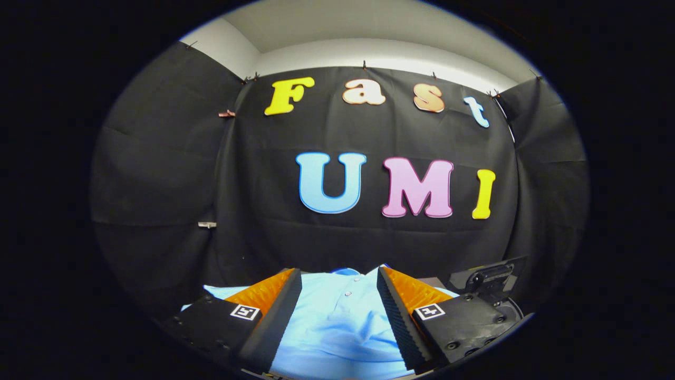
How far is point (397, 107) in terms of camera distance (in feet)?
2.656

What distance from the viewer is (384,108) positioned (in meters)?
0.814

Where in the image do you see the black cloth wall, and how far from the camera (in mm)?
(263, 211), 817 mm

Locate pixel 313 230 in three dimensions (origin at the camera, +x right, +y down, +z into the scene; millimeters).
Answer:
(-136, 184, 798)

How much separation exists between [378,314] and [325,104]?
1.023 metres

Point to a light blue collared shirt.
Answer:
[337, 322]

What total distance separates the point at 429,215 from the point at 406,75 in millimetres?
1046

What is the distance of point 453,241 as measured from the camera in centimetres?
75.1

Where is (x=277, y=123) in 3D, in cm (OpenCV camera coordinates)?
(-36.3, -47.2, 84.5)

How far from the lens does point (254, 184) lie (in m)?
0.829

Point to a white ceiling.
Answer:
(369, 31)

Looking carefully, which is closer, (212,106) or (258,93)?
(212,106)

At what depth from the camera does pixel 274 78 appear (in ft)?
2.893

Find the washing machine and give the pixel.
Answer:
[488,277]

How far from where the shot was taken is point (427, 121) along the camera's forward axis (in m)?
0.794

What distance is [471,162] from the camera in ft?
2.495

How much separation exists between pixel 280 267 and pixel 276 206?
14.59 inches

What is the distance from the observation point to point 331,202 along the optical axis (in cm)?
80.0

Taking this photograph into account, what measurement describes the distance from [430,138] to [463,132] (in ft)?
0.862
